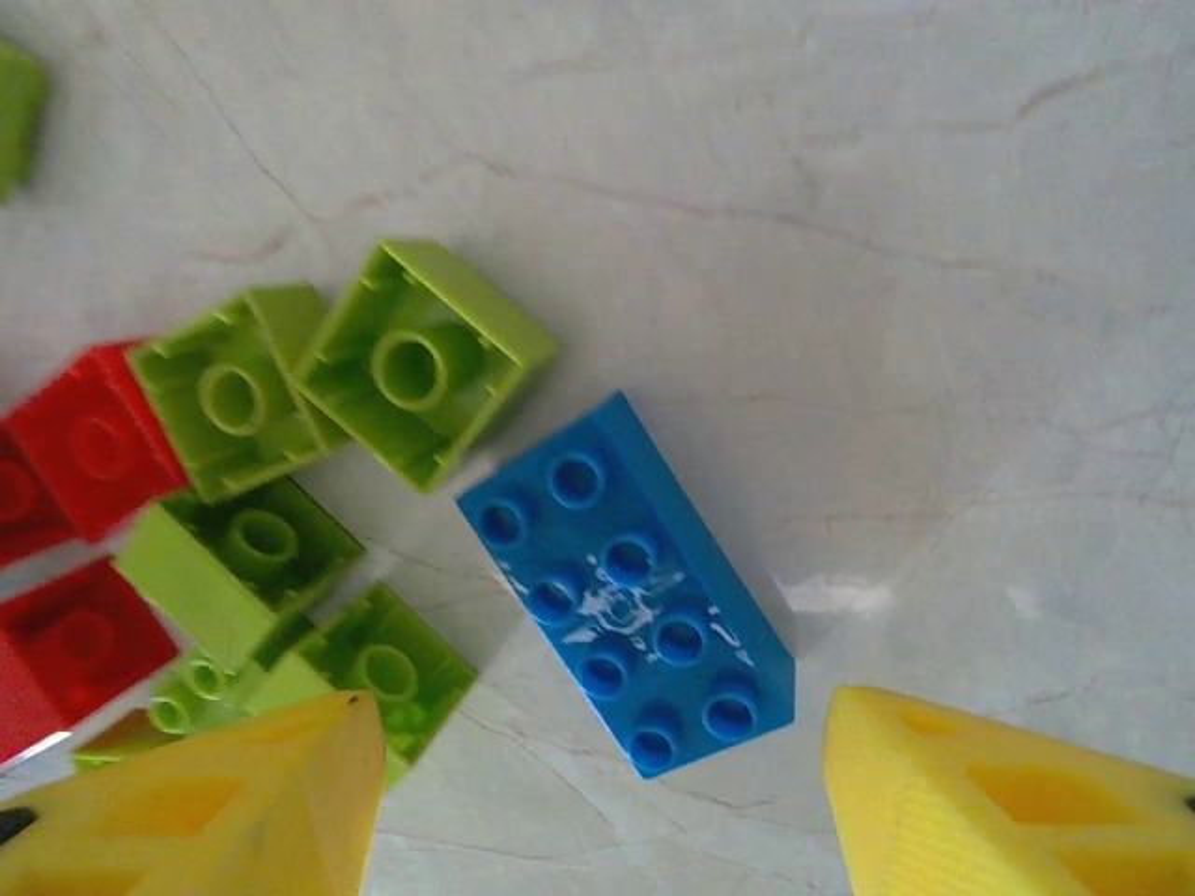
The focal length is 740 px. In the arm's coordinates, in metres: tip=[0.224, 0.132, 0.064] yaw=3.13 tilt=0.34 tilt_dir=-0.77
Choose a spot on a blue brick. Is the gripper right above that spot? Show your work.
Blue brick: pixel (626, 605)
Spot straight below the gripper: (649, 610)
Gap right in the image ≈ -0.004 m
Gap up in the image ≈ 0.000 m
Image right, in the arm's axes = (cos(yaw), sin(yaw)) = (cos(3.13), sin(3.13)) = (-1.000, 0.012)
Image up, in the arm's axes = (-sin(yaw), cos(yaw)) = (-0.012, -1.000)
Move = gap right * image right + gap up * image up = -0.004 * (-1.000, 0.012) + 0.000 * (-0.012, -1.000) = (0.004, 0.000) m
Target = tip + move = (0.224, 0.132) + (0.004, 0.000) = (0.228, 0.132) m
Length of the move = sqrt(0.004^2 + 0.000^2) = 0.004 m
Lined up (within 0.02 m)? 0.004 < 0.02, so yes
